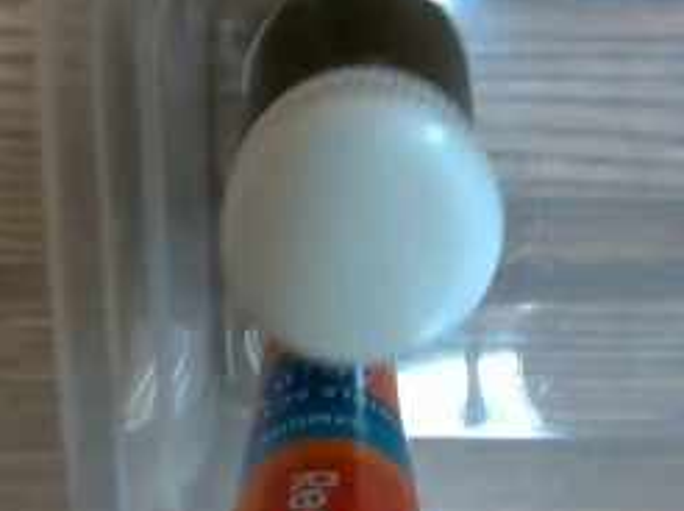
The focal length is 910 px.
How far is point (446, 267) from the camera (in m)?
0.09
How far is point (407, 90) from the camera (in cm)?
8.5
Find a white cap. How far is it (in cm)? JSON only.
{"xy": [360, 201], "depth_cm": 8.7}
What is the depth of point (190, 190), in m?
0.20
